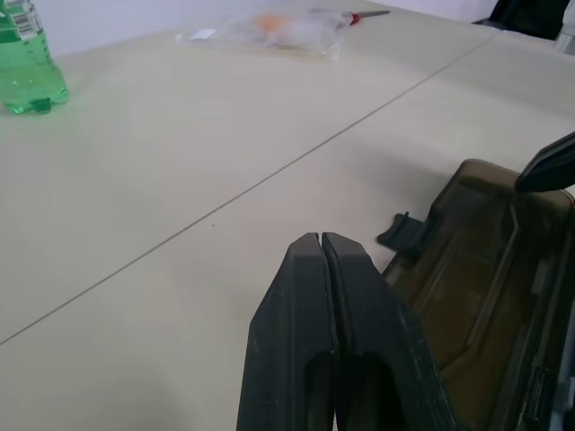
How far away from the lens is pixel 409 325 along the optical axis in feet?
0.205

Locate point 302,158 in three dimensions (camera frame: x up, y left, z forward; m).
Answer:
(0.051, -0.013, 0.304)

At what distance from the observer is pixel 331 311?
0.064 m

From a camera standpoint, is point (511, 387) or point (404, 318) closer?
point (404, 318)

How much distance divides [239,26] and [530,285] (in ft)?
1.697

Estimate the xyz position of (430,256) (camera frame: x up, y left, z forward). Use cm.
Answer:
(-2.4, -8.9, 22.1)

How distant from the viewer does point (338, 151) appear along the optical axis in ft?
1.028

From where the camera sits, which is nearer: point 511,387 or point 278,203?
point 511,387

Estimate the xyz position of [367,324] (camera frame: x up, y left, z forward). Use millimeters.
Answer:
(-18, -14, 61)

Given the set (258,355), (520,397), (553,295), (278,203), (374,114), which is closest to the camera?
(258,355)

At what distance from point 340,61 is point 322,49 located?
3.4 cm

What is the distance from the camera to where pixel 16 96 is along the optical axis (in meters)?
0.348

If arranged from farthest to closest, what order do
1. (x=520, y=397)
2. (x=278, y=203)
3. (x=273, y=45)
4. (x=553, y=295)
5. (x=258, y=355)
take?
(x=273, y=45) > (x=278, y=203) > (x=553, y=295) > (x=520, y=397) > (x=258, y=355)

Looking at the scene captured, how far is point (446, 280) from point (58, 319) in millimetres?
221

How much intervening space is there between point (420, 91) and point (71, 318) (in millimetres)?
411

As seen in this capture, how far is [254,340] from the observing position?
0.062 meters

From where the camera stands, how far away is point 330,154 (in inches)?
12.18

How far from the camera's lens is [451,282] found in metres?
0.208

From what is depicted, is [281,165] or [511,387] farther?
[281,165]

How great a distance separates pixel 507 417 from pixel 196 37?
1.836ft

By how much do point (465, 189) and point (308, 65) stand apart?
0.952ft

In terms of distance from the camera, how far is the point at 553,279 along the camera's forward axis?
21.1 cm

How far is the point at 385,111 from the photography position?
0.375 meters
